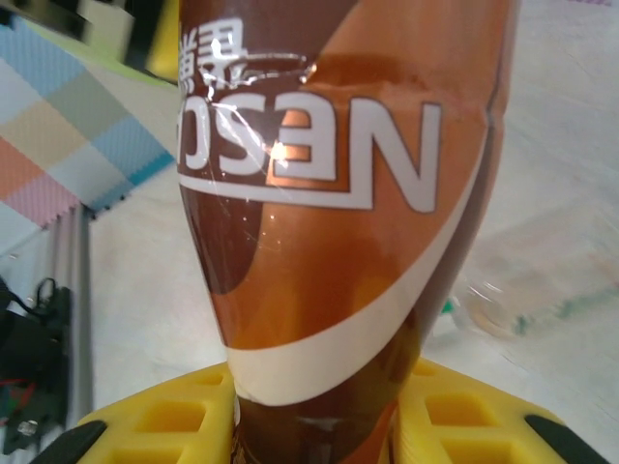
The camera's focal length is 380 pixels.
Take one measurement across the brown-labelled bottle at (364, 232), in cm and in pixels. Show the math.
Actual span ≈ 4.5 cm
Opposite edges: (191, 232), (476, 232)
Span in pixels = 476 - 191 = 285 px
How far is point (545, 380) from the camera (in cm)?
23.8
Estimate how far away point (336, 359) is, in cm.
5.5
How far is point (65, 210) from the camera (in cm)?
67.0
